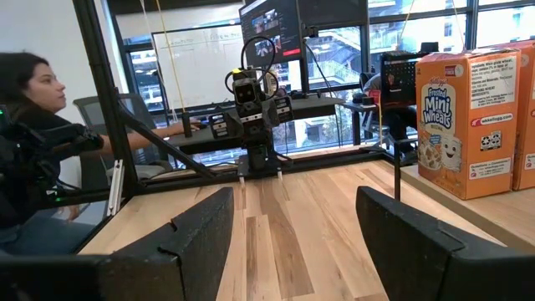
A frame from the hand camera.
Give the lateral move that would center the gripper on the orange cardboard box at pixel column 466, row 83. A rough figure will do. 14 cm to the right
Up or down in the image to point at the orange cardboard box at pixel column 466, row 83? up
What's the distance to the orange cardboard box at pixel column 466, row 83 from the camera position? A rough figure will do. 21 cm
